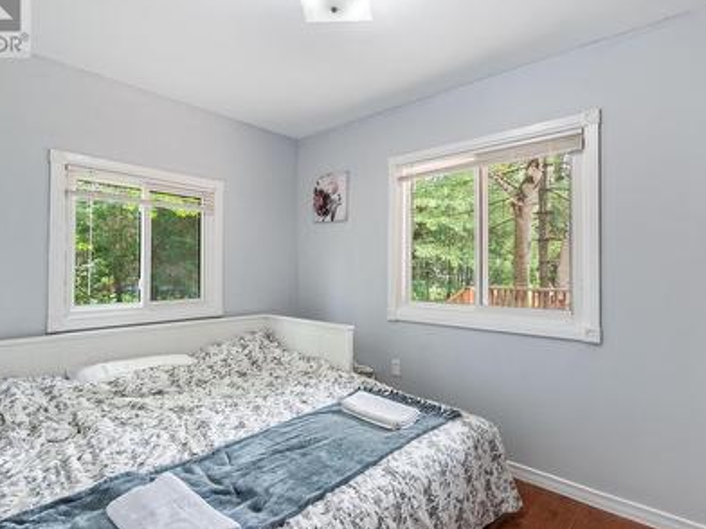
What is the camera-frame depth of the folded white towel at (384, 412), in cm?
190.1
